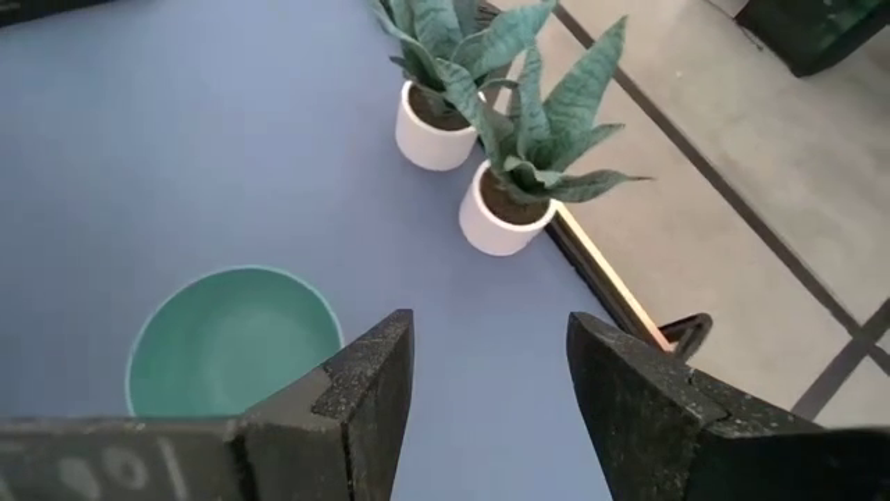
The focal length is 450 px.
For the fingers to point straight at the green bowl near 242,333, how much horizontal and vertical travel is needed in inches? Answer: 7.4 inches left, 5.7 inches down
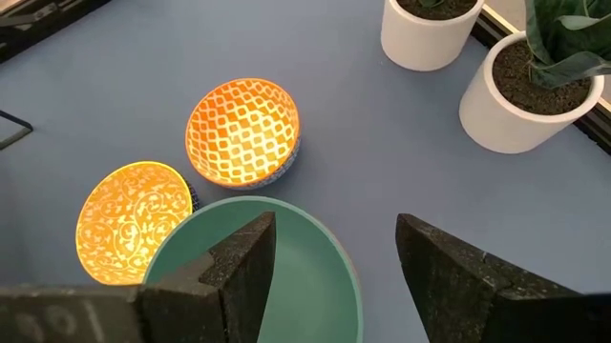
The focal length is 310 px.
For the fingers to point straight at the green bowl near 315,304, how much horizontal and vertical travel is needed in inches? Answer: 0.2 inches left, 4.8 inches down
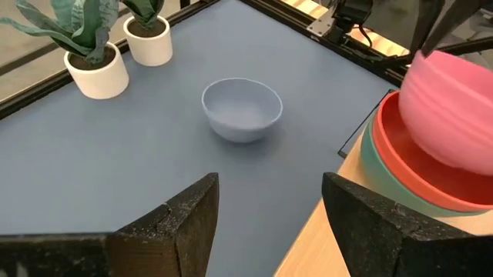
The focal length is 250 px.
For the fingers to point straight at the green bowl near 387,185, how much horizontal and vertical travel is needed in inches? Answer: 6.0 inches right, 3.6 inches down
